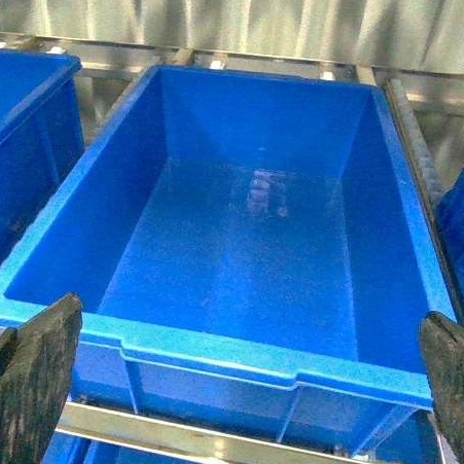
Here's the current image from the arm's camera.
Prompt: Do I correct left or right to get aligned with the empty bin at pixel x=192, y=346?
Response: left

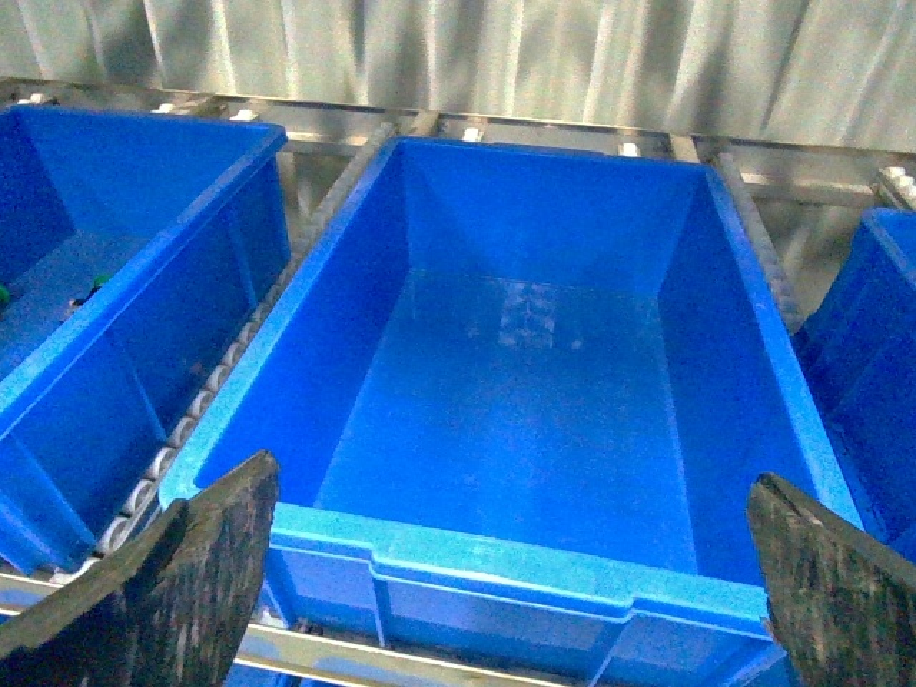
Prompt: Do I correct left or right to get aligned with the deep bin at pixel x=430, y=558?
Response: left

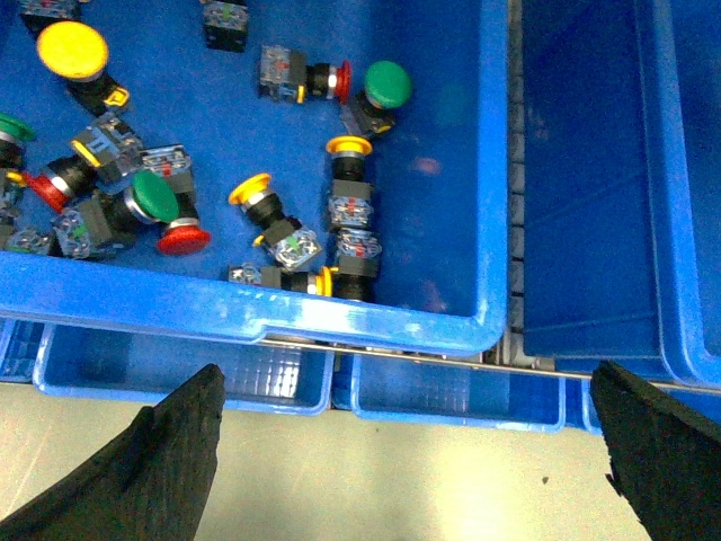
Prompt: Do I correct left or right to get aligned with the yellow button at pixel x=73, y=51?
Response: left

